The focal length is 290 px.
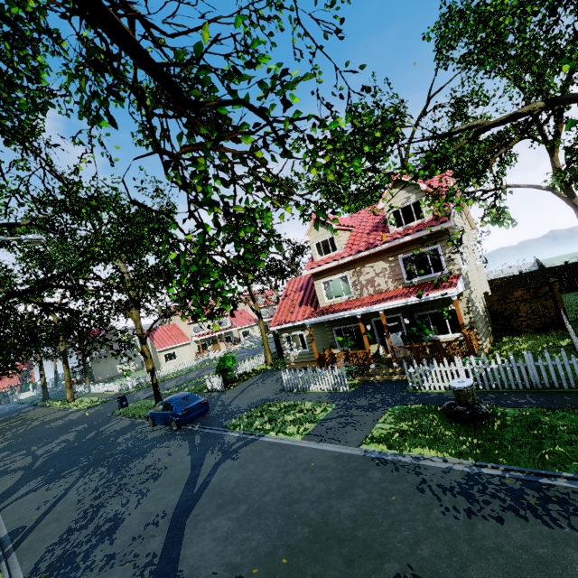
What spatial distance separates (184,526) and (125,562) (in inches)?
50.4

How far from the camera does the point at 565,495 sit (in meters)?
5.25

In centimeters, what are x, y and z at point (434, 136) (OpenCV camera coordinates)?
(383, -399, 758)

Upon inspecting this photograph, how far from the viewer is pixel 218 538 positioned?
249 inches

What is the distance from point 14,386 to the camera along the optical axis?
68500 mm

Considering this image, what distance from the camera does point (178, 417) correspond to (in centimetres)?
1412

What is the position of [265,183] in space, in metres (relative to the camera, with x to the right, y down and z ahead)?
(-0.26, -1.18, 3.23)

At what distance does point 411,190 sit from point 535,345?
8.87 meters

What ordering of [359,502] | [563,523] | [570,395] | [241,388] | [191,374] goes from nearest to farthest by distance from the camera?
[563,523]
[359,502]
[570,395]
[241,388]
[191,374]

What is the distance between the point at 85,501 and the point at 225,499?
5547mm

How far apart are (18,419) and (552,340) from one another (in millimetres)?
47910

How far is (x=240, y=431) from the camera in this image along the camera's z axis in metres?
12.2

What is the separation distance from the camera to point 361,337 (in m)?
15.1

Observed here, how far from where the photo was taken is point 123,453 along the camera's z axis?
1309cm

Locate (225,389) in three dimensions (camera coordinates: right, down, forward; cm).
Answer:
(-443, 701, 2011)

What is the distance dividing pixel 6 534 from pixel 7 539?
47 centimetres

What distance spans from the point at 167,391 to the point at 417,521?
24.3m

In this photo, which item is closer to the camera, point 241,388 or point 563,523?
point 563,523

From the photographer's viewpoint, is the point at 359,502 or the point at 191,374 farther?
the point at 191,374

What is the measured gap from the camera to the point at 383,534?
5.39m

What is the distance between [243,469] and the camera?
9047mm

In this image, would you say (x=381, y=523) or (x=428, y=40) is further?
(x=428, y=40)

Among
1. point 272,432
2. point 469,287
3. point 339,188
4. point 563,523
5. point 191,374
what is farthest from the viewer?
point 191,374
